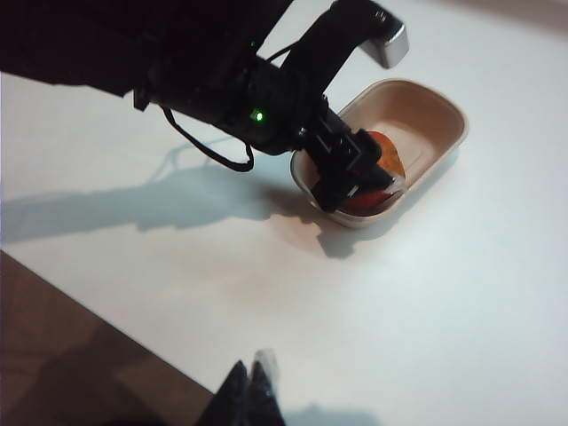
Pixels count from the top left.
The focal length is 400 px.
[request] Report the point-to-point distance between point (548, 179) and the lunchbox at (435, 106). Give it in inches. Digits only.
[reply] 5.6
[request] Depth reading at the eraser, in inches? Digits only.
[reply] No eraser in view
